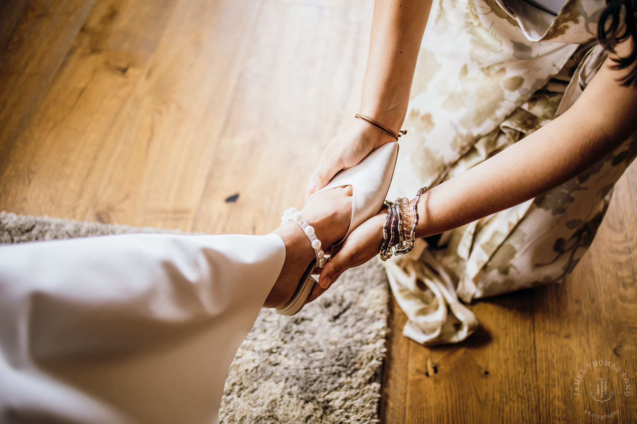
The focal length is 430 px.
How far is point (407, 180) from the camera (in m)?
0.55
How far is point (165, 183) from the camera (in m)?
0.68
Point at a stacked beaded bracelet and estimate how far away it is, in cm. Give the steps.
Location: (399, 227)
Opposite edges: (386, 260), (422, 187)
Span in the image = √((422 − 386)² + (260 − 187)²) = 81 px
Physical span ≈ 8.6 cm
Depth = focal length × physical span ÷ span in the image = 430 × 8.6 ÷ 81 = 45.7 cm
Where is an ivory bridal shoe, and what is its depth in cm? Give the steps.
Location: (362, 210)
Opposite edges: (279, 313), (392, 142)
Span in the image = √((392 − 279)² + (313 − 142)²) = 205 px
Physical span ≈ 22.7 cm
Depth = focal length × physical span ÷ span in the image = 430 × 22.7 ÷ 205 = 47.6 cm
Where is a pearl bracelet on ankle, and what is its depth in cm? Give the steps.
Location: (307, 232)
Opposite edges: (288, 209), (326, 261)
Span in the image = √((326 − 288)² + (261 − 209)²) = 64 px
Physical span ≈ 6.8 cm
Depth = focal length × physical span ÷ span in the image = 430 × 6.8 ÷ 64 = 45.7 cm
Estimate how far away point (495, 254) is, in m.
0.53
